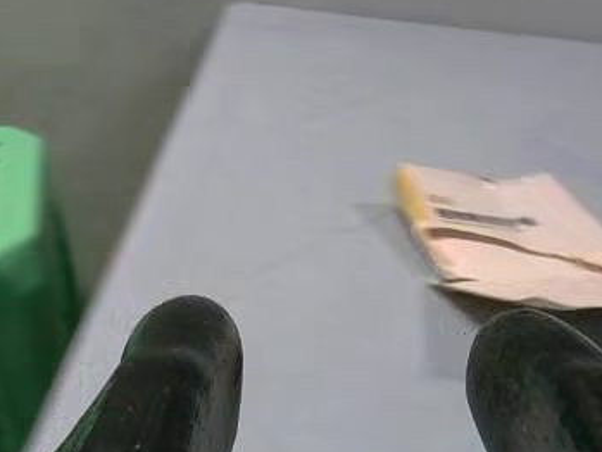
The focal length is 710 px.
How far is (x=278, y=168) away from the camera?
39.0 centimetres

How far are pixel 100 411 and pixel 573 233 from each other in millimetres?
306

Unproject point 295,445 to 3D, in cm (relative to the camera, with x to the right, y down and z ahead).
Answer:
(-0.2, 6.8, 21.1)

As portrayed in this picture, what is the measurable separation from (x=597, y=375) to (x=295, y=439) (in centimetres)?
15.0

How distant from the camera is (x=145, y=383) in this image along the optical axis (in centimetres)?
7.0

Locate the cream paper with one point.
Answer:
(542,237)

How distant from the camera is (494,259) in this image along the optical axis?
0.312m

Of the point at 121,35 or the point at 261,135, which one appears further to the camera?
the point at 121,35

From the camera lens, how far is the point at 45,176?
2.437 feet

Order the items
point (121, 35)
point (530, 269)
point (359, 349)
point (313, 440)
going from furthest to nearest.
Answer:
point (121, 35) → point (530, 269) → point (359, 349) → point (313, 440)

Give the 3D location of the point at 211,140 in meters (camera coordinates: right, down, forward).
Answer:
(-0.052, -0.049, 0.416)

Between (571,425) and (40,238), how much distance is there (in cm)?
58.3

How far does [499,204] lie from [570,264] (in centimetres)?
5.2

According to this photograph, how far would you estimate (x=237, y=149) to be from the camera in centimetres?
40.7

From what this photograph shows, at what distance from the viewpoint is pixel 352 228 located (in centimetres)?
33.6

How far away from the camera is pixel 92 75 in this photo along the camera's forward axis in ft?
2.764

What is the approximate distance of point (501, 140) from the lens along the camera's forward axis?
18.22 inches

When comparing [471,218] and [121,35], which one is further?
[121,35]
